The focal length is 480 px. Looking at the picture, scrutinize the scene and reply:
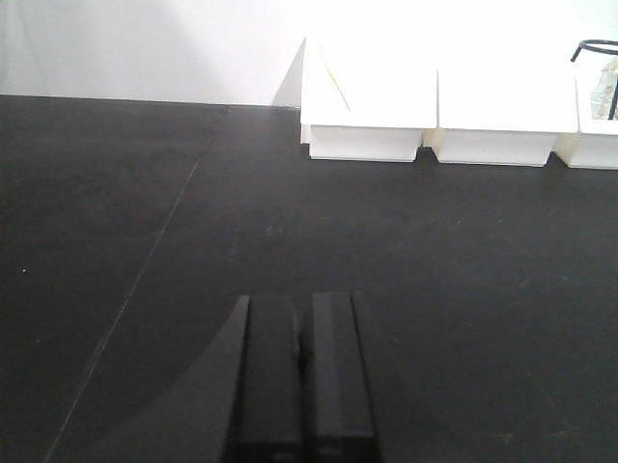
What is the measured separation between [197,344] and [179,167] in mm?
288

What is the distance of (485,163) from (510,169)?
0.029 m

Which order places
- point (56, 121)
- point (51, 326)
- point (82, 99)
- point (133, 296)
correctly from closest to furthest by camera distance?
point (51, 326) < point (133, 296) < point (56, 121) < point (82, 99)

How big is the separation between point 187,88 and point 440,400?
2.054 ft

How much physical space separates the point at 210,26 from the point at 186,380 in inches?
28.15

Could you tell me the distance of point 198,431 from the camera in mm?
66

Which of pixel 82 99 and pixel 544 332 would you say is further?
pixel 82 99

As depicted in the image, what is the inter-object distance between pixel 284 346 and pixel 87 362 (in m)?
0.260

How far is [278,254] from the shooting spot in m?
0.416

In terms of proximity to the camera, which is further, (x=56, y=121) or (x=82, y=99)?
(x=82, y=99)

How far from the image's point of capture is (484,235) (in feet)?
1.476

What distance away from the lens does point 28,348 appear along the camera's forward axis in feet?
1.035

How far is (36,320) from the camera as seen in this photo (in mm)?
338

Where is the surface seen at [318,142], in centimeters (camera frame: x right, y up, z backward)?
(2.4, 8.5, -57.7)

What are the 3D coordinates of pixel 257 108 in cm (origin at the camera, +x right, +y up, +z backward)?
(-6.5, 16.5, -75.3)

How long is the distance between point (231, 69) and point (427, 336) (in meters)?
0.551

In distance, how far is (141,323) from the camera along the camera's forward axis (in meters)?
0.339

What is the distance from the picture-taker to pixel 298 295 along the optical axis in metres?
0.369

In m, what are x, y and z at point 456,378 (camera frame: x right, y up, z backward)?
(0.100, -0.105, -0.305)

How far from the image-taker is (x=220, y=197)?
50.2 centimetres

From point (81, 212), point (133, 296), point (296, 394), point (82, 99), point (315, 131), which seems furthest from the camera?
point (82, 99)

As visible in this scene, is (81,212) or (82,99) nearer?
(81,212)

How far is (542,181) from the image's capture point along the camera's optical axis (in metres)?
0.553
